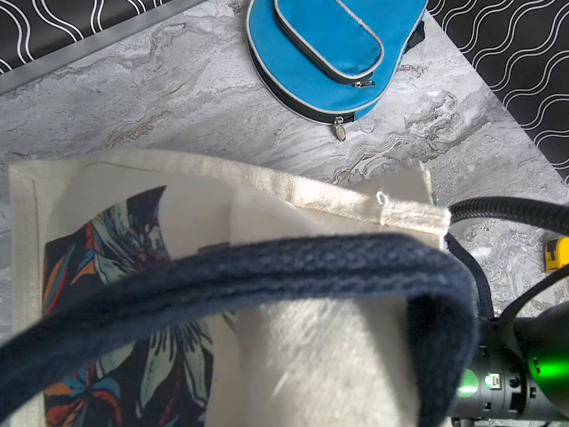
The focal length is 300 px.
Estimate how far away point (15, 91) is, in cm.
31.5
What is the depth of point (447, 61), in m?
0.469
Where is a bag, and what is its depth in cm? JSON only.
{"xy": [329, 37], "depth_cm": 37.1}
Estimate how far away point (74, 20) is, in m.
0.346
